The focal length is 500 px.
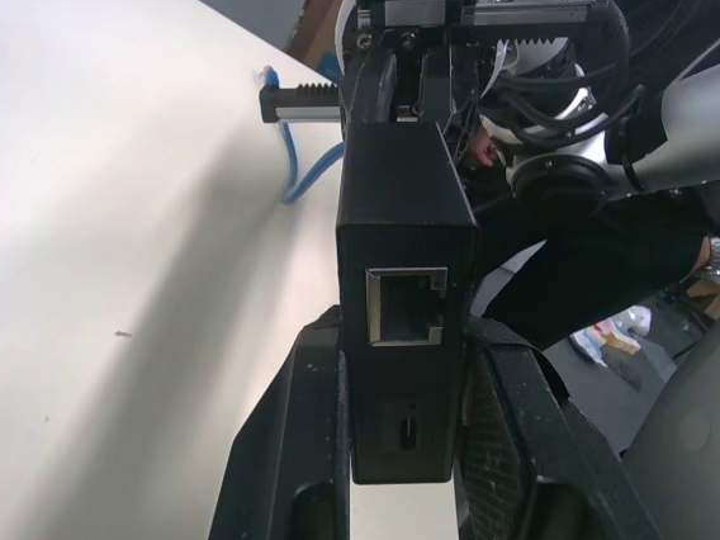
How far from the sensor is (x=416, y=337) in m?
0.076

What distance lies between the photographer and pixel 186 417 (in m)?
0.194

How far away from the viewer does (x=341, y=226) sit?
71mm

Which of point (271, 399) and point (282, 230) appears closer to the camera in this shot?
point (271, 399)

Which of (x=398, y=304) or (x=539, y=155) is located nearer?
(x=398, y=304)

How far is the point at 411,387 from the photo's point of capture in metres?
0.081

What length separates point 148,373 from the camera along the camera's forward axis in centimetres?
19.9

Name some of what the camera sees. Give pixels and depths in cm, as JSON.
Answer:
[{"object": "small black box", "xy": [403, 237], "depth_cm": 7.0}]

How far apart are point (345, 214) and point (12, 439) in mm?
147

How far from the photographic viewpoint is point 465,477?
85 mm

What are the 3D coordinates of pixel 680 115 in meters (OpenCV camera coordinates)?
(0.191, -0.092, 0.299)

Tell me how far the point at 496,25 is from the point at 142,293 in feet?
0.593

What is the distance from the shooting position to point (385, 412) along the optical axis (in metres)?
0.084

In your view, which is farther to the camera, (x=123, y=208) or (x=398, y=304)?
(x=123, y=208)

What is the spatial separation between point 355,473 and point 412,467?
1.1cm

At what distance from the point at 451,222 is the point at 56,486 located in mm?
153

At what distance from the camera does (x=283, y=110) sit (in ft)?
0.919

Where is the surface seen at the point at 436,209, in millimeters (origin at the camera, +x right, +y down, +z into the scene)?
(11, -9, 74)
